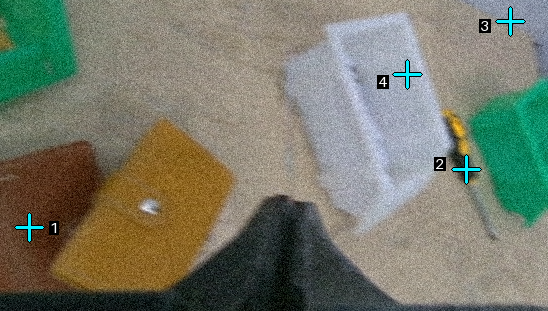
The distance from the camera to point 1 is 25.7 centimetres.
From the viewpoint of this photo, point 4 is 42.5 centimetres away.
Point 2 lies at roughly 54.6 centimetres from the camera.
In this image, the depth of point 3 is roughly 72.6 centimetres.
